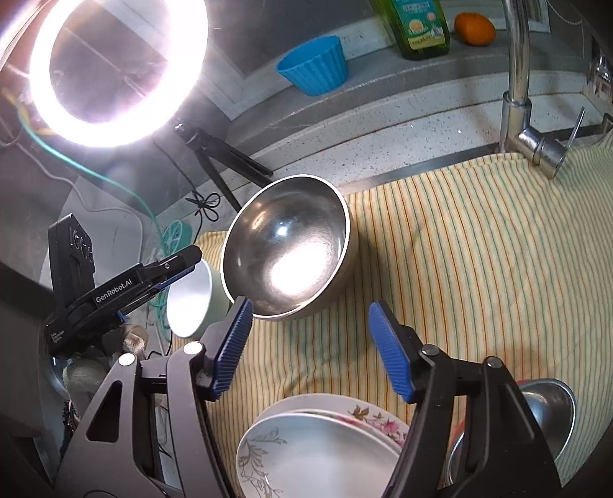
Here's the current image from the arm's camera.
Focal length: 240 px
Q: I need to know which of pixel x=382, y=252 and pixel x=418, y=347 is farther from the camera.
A: Pixel x=382, y=252.
Q: Pixel x=339, y=374 closer than pixel x=206, y=139? Answer yes or no.
A: Yes.
Q: Tell me the distance between the camera and pixel x=119, y=339. In centimetres, please.
A: Around 14.2cm.
Q: Of the two, pixel x=459, y=279 and pixel x=305, y=213, which one is farther back?
A: Pixel x=305, y=213.
